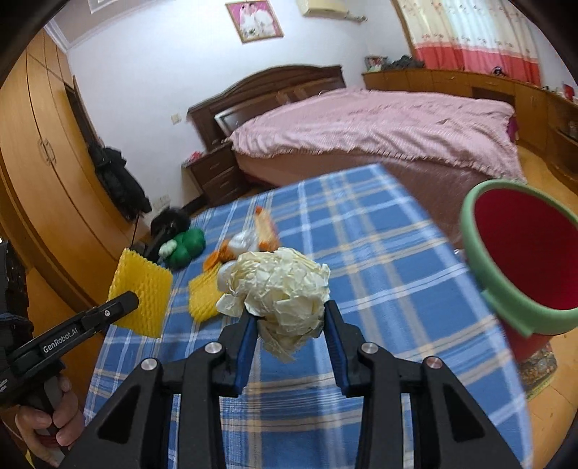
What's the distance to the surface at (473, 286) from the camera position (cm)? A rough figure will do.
Around 16 cm.

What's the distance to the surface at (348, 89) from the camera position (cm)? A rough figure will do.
Around 217 cm.

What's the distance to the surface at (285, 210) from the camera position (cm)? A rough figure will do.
Around 39 cm.

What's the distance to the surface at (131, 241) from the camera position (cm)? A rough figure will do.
Around 122 cm.

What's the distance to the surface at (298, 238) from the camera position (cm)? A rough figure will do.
Around 31 cm.

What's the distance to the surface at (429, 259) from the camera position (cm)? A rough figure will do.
Around 21 cm.

